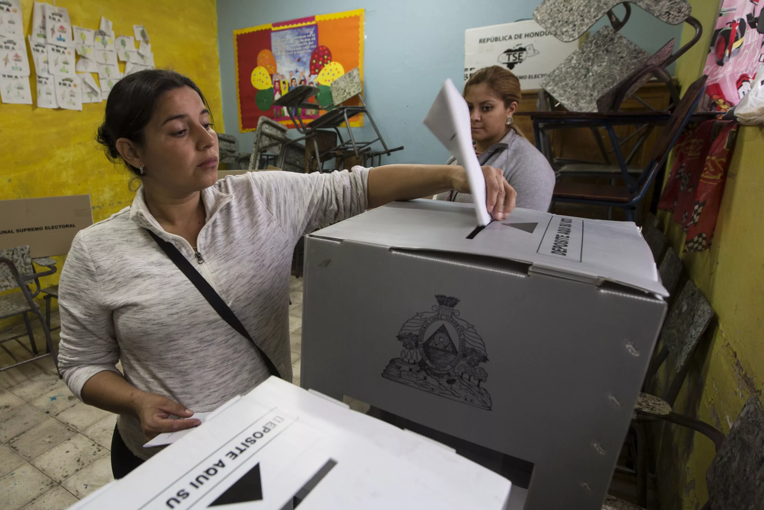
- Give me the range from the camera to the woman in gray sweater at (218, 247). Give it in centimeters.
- Maybe 86 cm.
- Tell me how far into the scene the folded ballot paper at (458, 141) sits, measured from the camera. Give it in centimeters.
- 61 cm from the camera.
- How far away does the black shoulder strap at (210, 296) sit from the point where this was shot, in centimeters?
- 82 cm from the camera.
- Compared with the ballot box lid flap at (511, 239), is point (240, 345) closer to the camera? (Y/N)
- N.
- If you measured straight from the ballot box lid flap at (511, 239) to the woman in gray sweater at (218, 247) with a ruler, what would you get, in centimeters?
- 53 cm or so.
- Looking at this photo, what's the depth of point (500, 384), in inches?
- About 21 in from the camera.
